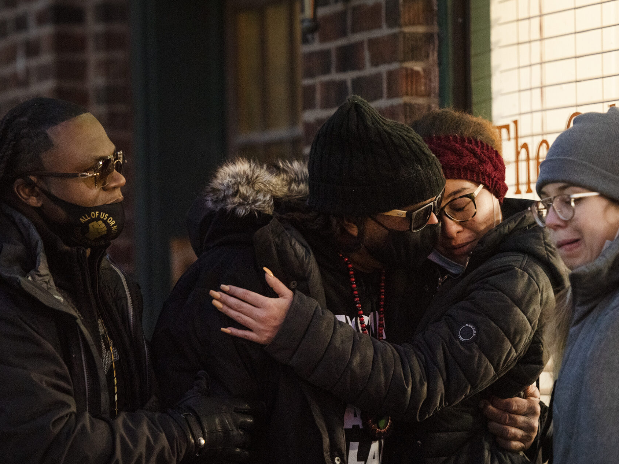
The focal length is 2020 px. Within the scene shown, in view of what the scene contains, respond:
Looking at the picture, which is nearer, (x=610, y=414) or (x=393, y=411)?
(x=610, y=414)

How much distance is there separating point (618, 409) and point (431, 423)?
143cm

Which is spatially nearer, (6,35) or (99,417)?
(99,417)

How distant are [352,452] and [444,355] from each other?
411 millimetres

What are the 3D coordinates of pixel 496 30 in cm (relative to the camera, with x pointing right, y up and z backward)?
(65, 70, -702)

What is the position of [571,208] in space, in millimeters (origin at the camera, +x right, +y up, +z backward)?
(561, 50, -4333)

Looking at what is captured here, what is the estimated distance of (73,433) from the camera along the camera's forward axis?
4261mm

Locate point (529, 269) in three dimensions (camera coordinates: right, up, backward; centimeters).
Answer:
(55, -9, -507)

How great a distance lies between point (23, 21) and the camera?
34.3ft

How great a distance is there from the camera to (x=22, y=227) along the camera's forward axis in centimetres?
468

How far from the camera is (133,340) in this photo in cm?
514

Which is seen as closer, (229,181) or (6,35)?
(229,181)

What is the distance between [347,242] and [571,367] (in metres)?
1.21

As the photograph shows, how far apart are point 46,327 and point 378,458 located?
3.54 ft

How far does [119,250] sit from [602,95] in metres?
4.04

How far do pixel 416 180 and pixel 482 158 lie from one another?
478 mm

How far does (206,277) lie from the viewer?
200 inches

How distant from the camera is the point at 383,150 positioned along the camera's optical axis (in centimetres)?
497

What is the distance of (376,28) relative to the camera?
287 inches

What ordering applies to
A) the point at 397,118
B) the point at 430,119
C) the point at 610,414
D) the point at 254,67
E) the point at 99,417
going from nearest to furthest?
the point at 610,414, the point at 99,417, the point at 430,119, the point at 397,118, the point at 254,67

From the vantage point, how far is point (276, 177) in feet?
17.8

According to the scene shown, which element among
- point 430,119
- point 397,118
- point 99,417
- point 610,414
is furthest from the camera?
point 397,118

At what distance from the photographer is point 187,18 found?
9.93 m
